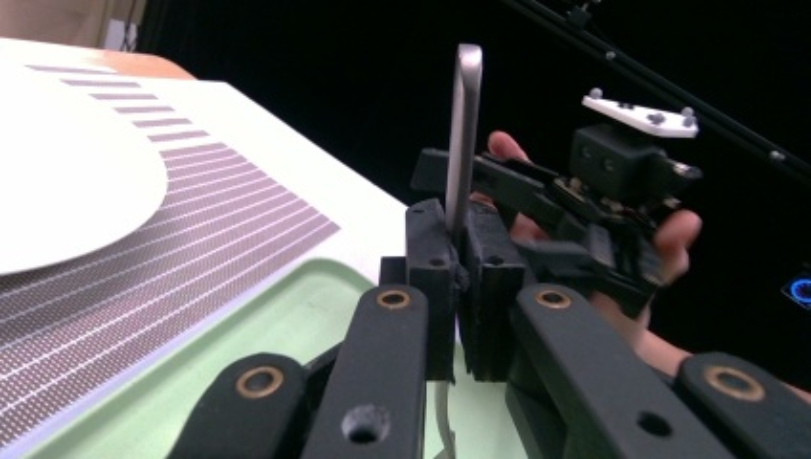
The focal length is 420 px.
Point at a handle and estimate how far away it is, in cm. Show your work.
Location: (467, 123)
Edges: (455, 245), (470, 45)
Size in the image = √((470 − 455)² + (245 − 45)²) = 201 px
Actual size ≈ 4.3 cm
Distance from the camera = focal length × actual size ÷ size in the image = 420 × 4.3 ÷ 201 = 9.0 cm
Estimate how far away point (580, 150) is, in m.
0.244
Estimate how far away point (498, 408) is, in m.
0.298
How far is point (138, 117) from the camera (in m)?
0.376
